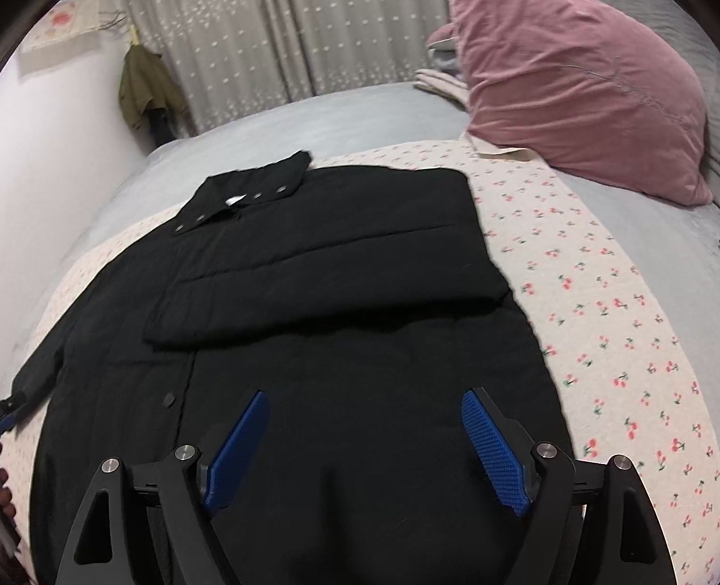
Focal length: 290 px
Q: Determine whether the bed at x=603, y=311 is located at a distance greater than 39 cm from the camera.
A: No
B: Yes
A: A
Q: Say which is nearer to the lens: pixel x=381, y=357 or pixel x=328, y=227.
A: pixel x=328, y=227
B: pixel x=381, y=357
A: B
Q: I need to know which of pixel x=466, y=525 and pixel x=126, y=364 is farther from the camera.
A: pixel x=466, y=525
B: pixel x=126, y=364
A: B
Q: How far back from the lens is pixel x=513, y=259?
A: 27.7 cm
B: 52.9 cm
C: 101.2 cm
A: A
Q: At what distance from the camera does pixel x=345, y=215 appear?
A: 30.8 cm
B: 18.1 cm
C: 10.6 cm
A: A
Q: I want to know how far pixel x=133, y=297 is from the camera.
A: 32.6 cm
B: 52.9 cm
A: A
